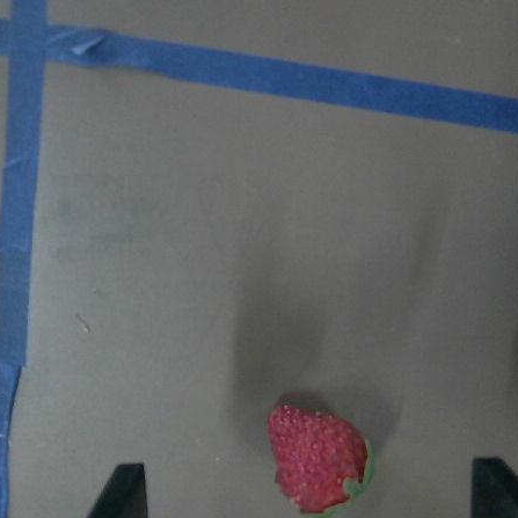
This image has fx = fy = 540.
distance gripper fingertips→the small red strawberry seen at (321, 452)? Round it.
The straight-line distance between the gripper tips and the small red strawberry seen at (321, 452) is 0.01 metres.
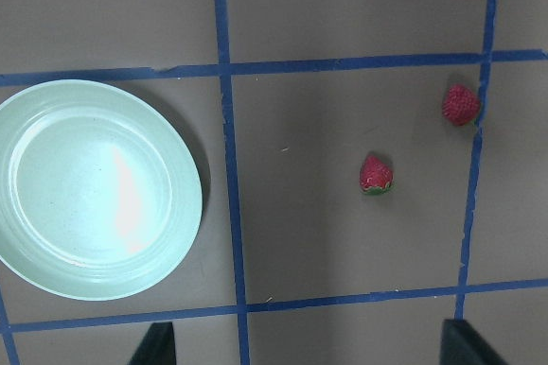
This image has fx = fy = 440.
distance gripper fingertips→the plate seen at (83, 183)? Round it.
The straight-line distance between the gripper tips and the plate seen at (83, 183) is 0.32 metres.
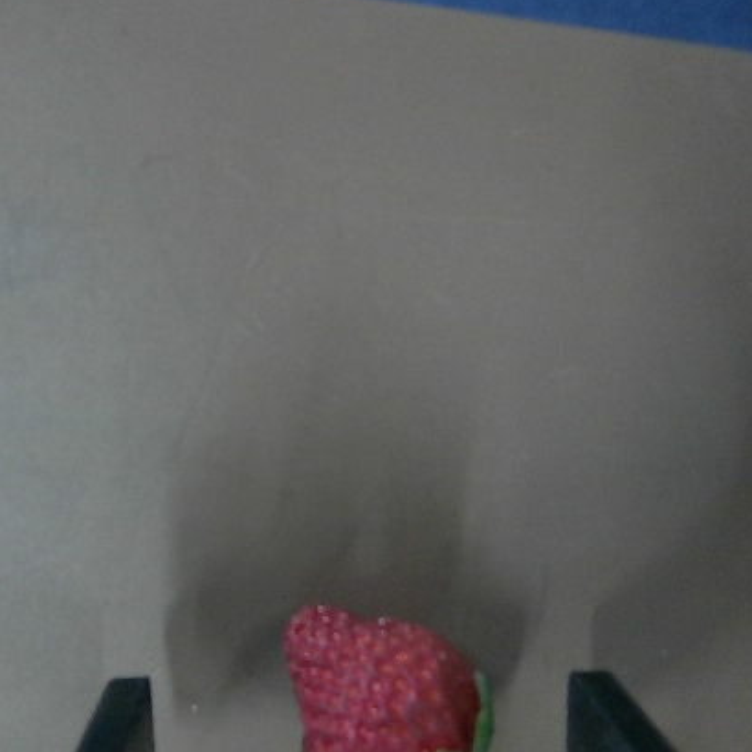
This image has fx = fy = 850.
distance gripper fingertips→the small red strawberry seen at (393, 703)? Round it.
The straight-line distance between the gripper tips and the small red strawberry seen at (393, 703) is 0.03 metres.
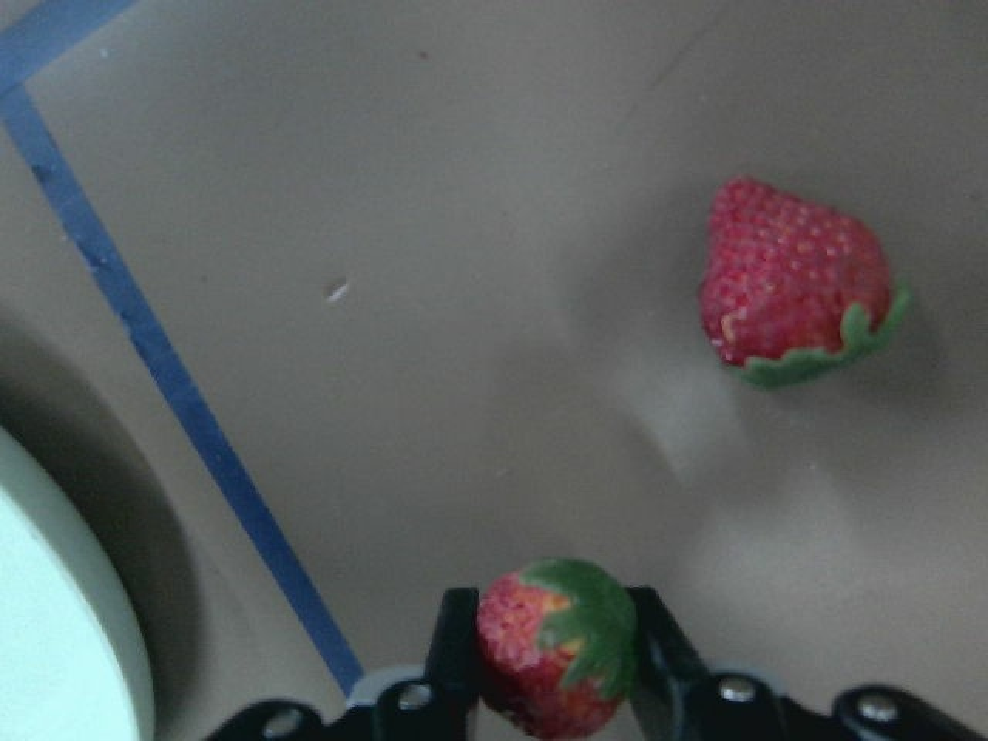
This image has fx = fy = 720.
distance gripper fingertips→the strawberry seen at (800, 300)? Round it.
The straight-line distance between the gripper tips and the strawberry seen at (800, 300) is 0.09 metres.
